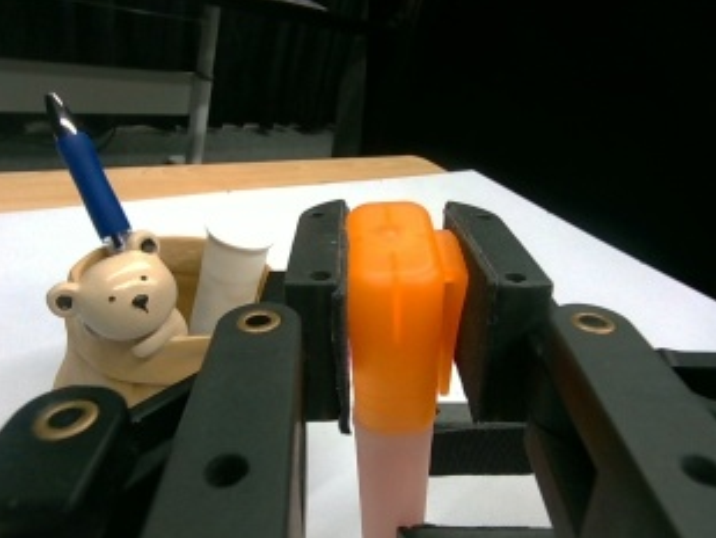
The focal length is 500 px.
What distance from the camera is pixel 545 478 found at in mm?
77

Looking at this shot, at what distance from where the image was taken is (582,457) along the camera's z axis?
0.075 m

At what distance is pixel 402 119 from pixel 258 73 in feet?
4.111

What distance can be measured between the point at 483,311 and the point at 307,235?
0.037m

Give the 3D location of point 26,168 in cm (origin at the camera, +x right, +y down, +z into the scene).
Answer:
(-110.6, -33.7, 167.3)

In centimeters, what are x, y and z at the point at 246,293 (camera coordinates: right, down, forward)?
(-4.4, 1.0, 20.1)

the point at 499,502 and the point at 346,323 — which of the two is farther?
the point at 499,502

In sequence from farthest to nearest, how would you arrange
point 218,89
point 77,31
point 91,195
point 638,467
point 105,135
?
point 218,89 > point 105,135 > point 77,31 > point 91,195 > point 638,467

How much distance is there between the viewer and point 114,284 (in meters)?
0.146

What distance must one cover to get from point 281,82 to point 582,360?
2671 millimetres

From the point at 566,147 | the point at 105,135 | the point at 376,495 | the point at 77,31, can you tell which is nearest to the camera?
the point at 376,495

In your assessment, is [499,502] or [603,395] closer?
[603,395]

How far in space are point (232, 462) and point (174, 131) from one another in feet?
8.049

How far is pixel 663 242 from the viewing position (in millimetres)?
895

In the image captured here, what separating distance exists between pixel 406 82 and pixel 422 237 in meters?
1.437

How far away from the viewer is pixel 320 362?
0.281ft

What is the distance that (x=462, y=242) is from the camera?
10.0cm

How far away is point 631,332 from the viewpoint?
74 mm

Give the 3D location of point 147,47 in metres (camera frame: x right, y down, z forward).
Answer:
(-0.797, -0.837, 1.897)

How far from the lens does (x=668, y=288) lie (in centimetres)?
53.5

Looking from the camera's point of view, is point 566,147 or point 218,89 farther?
point 218,89

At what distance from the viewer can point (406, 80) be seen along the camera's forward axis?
1.431m
